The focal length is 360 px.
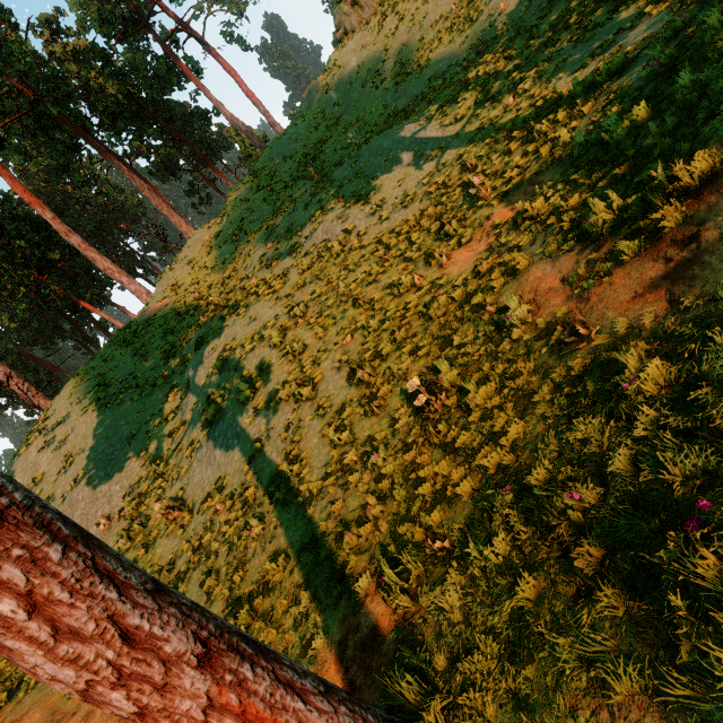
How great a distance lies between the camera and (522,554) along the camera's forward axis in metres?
3.42

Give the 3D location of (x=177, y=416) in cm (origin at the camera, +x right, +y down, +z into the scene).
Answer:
(-689, 206, 1356)

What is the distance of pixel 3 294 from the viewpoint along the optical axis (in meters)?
31.0

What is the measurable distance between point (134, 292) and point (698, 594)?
111ft

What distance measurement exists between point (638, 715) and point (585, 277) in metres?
4.62

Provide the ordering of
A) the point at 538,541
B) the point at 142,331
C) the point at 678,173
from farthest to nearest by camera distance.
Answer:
the point at 142,331 → the point at 678,173 → the point at 538,541

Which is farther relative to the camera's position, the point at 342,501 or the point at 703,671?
the point at 342,501

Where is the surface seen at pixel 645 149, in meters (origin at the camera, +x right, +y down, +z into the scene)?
(4.26, -3.18, 5.43)

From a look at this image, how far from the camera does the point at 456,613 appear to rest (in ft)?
11.9

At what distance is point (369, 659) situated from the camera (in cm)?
408

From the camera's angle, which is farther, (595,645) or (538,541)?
(538,541)

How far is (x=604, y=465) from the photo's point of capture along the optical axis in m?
3.19

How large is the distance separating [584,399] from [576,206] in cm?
441

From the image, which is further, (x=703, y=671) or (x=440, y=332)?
(x=440, y=332)

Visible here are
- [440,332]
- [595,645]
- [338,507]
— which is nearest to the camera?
[595,645]

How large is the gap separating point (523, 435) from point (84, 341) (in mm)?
73734

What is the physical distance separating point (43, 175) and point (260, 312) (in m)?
61.4

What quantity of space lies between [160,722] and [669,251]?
588 cm

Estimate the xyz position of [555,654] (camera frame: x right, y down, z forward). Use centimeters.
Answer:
(145, 220, 271)

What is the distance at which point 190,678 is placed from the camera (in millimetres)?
2158

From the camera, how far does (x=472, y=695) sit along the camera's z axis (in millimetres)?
2982

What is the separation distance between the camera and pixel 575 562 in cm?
284

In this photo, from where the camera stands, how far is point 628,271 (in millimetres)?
4348
